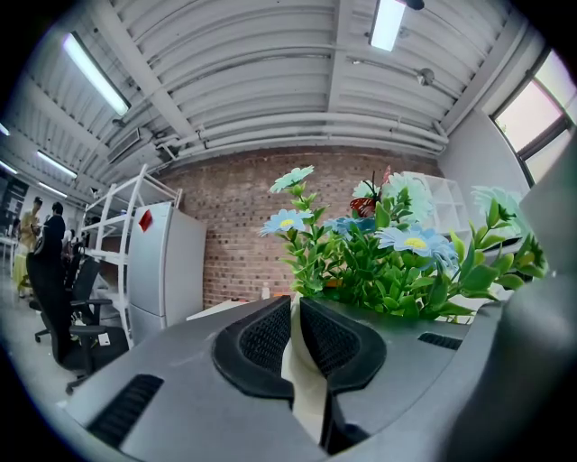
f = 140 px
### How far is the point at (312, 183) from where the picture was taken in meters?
approximately 1.433 metres

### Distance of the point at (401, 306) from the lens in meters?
approximately 0.097 metres

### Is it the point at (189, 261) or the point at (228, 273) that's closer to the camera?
the point at (189, 261)

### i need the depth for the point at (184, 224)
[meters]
approximately 0.989 metres

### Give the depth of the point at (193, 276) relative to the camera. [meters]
approximately 1.079 metres

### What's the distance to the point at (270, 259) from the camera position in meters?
approximately 1.290 metres

